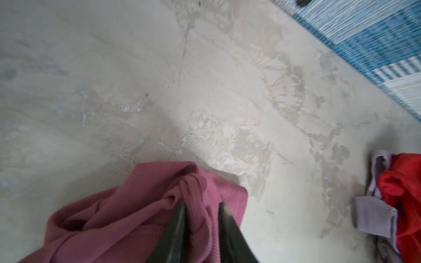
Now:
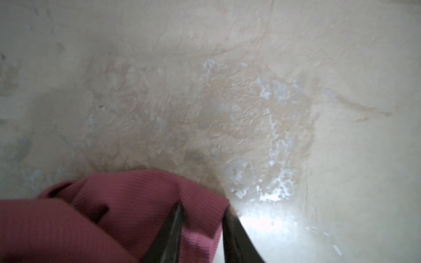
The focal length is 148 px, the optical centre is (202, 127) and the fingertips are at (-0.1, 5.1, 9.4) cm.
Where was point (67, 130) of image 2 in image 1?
[169, 142]
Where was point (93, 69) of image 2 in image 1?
[192, 115]
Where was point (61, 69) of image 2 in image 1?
[176, 110]
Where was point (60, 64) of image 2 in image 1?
[177, 108]
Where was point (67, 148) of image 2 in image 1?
[166, 152]
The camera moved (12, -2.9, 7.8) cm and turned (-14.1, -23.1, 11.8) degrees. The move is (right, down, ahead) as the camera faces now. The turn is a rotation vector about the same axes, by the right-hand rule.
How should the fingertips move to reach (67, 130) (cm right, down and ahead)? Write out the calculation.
Same point in image 1: (169, 142)
Lens distortion: small
Without the rotation = (169, 142) rotated by (14.1, 23.1, -11.8) degrees = (229, 105)
Shift in x = 229 − 67 = 162 px
Pixels from centre = 229 − 202 = 27 px
Depth = (focal length × move right − pixels from centre × move ahead) ÷ shift = (148 × 12 − 27 × 7.8) ÷ 162 = (1776 − 210.6) ÷ 162 = 1565.4 ÷ 162 = 9.7 cm
Right of the camera = (x − centre x) × depth ÷ focal length = (67 − 202) × 9.7 ÷ 148 = -8.8 cm
Down from the camera = (y − centre y) × depth ÷ focal length = (130 − 127) × 9.7 ÷ 148 = 0.2 cm
Offset = (right, down, depth) − fingertips = (-8.8, 0.2, 9.7) − (-0.1, 5.1, 9.4) = (-8.7, -4.9, 0.3) cm
Between the fingers? no
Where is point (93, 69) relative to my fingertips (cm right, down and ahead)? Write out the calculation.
Same point in image 1: (192, 115)
Lens distortion: small
Without the rotation = (192, 115) rotated by (14.1, 23.1, -11.8) degrees = (248, 71)
Shift in x = 248 − 93 = 155 px
Pixels from centre = 248 − 202 = 46 px
Depth = (focal length × move right − pixels from centre × move ahead) ÷ shift = (148 × 12 − 46 × 7.8) ÷ 155 = (1776 − 358.8) ÷ 155 = 1417.2 ÷ 155 = 9.1 cm
Right of the camera ≈ -6.8 cm
Down from the camera ≈ -3.4 cm
Offset = (right, down, depth) − fingertips = (-6.8, -3.4, 9.1) − (-0.1, 5.1, 9.4) = (-6.7, -8.5, -0.3) cm
Between the fingers? no
